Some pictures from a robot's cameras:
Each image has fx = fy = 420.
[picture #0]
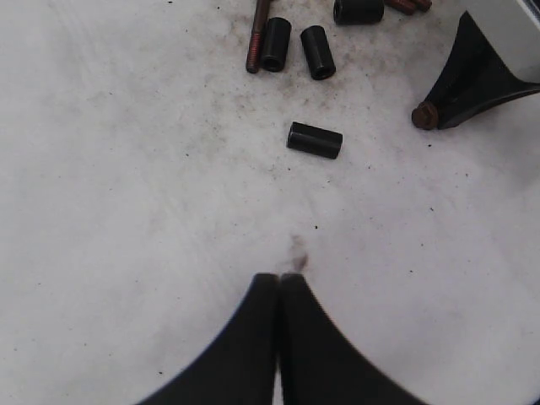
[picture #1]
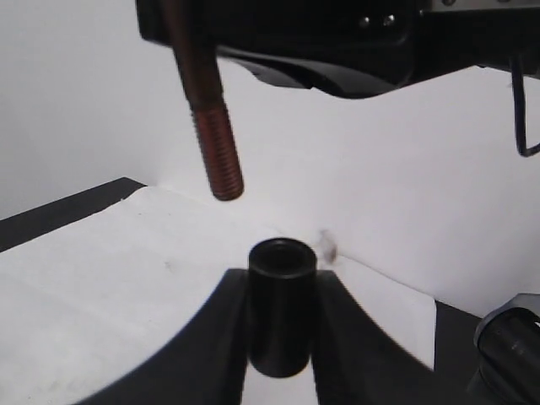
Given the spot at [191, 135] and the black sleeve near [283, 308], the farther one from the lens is the spot at [191, 135].
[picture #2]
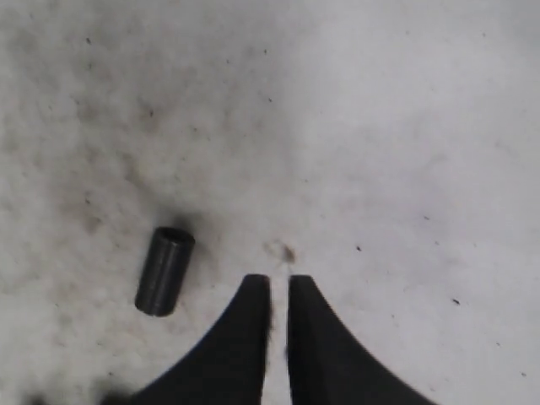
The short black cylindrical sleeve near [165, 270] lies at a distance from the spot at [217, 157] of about 0.05 m.
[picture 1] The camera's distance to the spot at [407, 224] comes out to 0.70 m.
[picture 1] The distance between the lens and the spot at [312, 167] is 0.72 m.
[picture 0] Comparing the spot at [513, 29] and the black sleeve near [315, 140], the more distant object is the black sleeve near [315, 140].
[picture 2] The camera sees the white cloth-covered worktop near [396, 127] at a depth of 0.18 m.
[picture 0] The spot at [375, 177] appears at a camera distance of 0.28 m.
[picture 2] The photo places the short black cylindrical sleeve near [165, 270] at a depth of 0.18 m.
